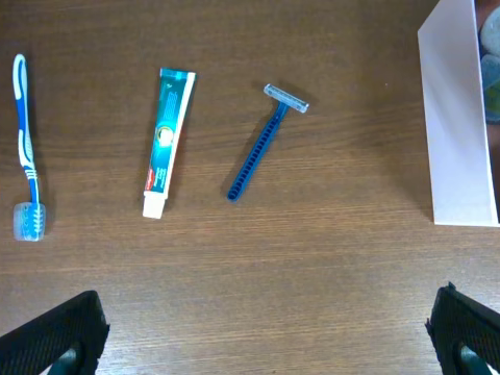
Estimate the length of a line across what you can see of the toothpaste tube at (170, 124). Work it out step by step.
Actual size ≈ 14.4 cm
Edge pixels: (158, 217), (178, 71)
Size in the image = √((178 - 158)² + (217 - 71)²) = 147 px
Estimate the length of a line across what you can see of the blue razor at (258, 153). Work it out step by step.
Actual size ≈ 11.3 cm
Edge pixels: (234, 202), (288, 94)
Size in the image = √((288 - 234)² + (202 - 94)²) = 121 px
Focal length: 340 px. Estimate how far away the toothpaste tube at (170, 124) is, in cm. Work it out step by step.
Distance = focal length × actual size / size in the image = 340 × 14.4 / 147 = 33.3 cm
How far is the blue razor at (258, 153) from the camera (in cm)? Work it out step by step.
Distance = focal length × actual size / size in the image = 340 × 11.3 / 121 = 31.8 cm
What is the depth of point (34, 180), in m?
0.324
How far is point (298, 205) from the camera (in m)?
0.319
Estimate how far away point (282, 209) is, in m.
0.319
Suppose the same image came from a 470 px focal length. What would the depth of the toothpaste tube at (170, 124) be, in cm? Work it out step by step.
Distance = focal length × actual size / size in the image = 470 × 14.4 / 147 = 46.0 cm
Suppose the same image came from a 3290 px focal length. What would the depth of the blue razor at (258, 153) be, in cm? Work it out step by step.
Distance = focal length × actual size / size in the image = 3290 × 11.3 / 121 = 307.2 cm
